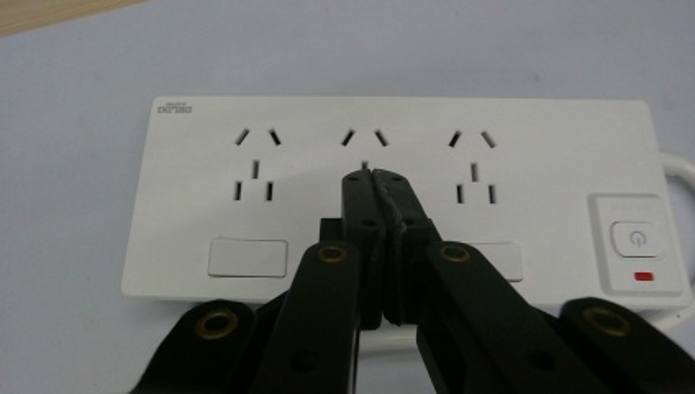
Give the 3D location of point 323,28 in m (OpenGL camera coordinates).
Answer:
(-0.013, 0.090, -0.190)

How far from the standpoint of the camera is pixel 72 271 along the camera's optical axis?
6.24 inches

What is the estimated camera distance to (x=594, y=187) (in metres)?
0.14

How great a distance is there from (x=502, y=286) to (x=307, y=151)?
0.323ft

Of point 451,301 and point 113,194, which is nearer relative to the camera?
point 451,301

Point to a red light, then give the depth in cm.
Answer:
(645, 276), 12.9 cm

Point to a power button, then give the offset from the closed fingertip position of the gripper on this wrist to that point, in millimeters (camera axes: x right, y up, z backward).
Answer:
(633, 242), offset (96, -15, -20)

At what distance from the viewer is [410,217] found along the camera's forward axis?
0.265 ft

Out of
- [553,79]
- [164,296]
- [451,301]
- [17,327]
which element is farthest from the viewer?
[553,79]

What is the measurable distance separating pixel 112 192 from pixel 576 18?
0.831ft

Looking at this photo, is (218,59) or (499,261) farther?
(218,59)

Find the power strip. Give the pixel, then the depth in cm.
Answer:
(531,148), 14.4 cm

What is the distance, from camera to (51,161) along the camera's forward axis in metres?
0.17

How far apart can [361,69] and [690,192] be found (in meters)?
0.17

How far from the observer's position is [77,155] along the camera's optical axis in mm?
173

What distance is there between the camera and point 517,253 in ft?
0.44

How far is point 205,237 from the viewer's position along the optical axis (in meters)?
0.14

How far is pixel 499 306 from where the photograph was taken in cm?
6.0

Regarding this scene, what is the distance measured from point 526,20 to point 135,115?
21.1 cm

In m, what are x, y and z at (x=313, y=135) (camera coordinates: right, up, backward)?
(-0.014, 0.026, -0.147)
